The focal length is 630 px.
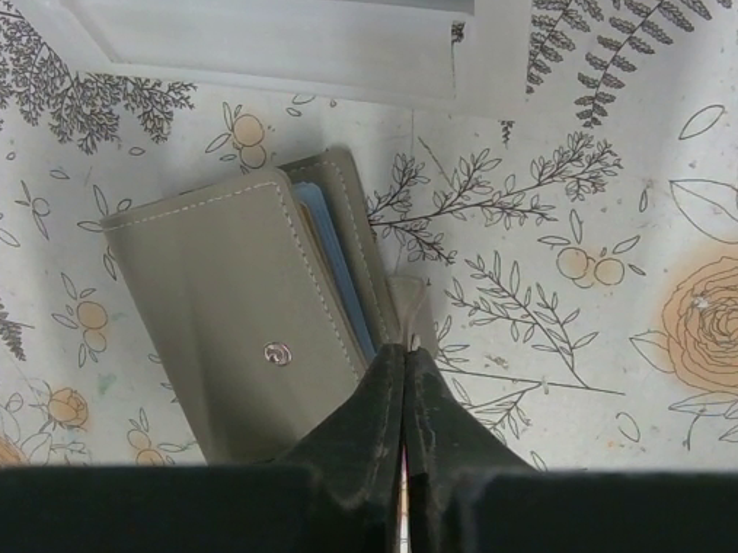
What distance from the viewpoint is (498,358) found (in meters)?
0.193

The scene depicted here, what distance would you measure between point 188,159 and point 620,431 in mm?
160

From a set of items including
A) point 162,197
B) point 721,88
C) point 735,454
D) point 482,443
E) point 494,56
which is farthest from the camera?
point 162,197

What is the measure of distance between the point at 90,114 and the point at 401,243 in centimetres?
11.0

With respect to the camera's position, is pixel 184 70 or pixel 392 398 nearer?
pixel 392 398

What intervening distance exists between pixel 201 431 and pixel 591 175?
14.8cm

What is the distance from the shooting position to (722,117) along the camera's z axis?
6.14 inches

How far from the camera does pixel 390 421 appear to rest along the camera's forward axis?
97 mm

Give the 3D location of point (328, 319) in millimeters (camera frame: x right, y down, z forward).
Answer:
(-11, 12, 178)

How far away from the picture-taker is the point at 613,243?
173 mm

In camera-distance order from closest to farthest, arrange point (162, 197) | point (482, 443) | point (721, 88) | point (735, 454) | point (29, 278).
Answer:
point (482, 443)
point (721, 88)
point (735, 454)
point (162, 197)
point (29, 278)

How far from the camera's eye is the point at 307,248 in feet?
0.564

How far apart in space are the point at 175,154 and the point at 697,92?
0.506 ft

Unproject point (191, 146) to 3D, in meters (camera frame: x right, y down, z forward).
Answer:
(-0.056, -0.041, 0.203)

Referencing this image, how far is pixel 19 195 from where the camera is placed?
8.98 inches

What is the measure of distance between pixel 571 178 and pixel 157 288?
12.6 centimetres

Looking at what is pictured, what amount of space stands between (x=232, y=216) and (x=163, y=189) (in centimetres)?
4.7

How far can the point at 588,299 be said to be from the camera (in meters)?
0.179

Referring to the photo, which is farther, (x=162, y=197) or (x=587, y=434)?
(x=162, y=197)

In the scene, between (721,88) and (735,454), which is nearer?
(721,88)

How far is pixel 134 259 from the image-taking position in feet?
0.638

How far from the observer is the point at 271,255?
0.576 ft

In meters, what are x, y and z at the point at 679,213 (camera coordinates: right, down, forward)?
(0.084, -0.017, 0.165)
